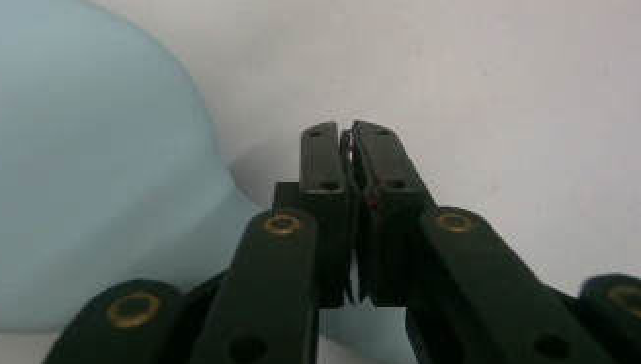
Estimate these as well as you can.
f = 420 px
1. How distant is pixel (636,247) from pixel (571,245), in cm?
2.4
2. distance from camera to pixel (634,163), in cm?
14.3
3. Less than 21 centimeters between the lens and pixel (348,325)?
yes
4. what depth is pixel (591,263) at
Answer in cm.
13.7
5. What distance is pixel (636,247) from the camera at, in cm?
14.0
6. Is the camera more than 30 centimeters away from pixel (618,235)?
no
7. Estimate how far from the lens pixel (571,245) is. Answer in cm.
13.6
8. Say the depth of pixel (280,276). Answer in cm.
6.3
